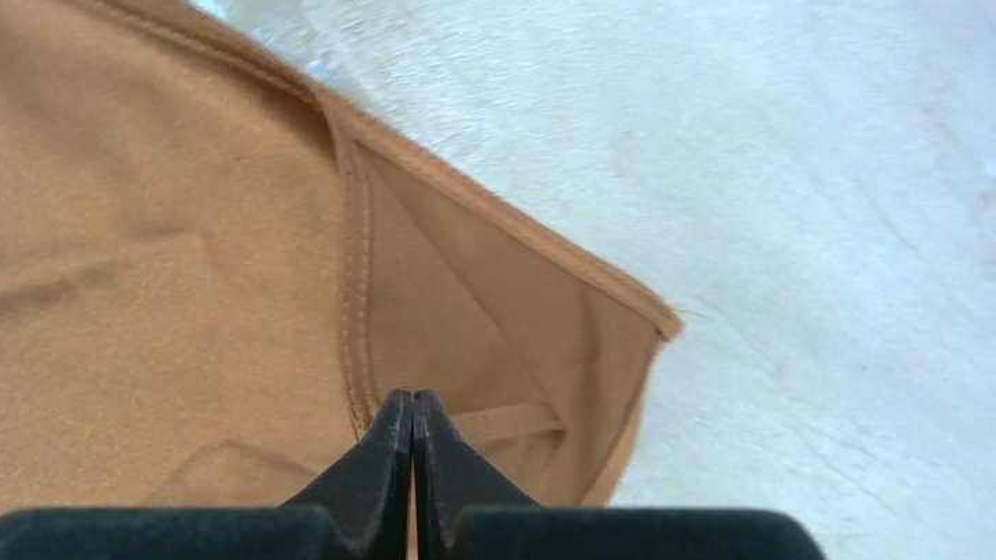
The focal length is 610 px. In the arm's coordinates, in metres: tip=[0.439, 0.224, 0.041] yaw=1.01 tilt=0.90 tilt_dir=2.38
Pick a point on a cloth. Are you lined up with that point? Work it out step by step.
Cloth: at (150, 257)
Going straight down, the gripper lands at: (390, 391)
Error right in the image ~ -0.064 m
Error up in the image ~ 0.036 m
Image right, in the arm's axes = (cos(yaw), sin(yaw)) = (cos(1.01), sin(1.01)) = (0.532, 0.847)
Image up, in the arm's axes = (-sin(yaw), cos(yaw)) = (-0.847, 0.532)
Move = error right * image right + error up * image up = -0.064 * (0.532, 0.847) + 0.036 * (-0.847, 0.532) = (-0.065, -0.035) m
Goal = tip + move = (0.439, 0.224) + (-0.065, -0.035) = (0.374, 0.189) m
Length of the move = sqrt((-0.065)**2 + (-0.035)**2) = 0.074 m
Lined up (within 0.02 m)? 0.074 >= 0.02, so no
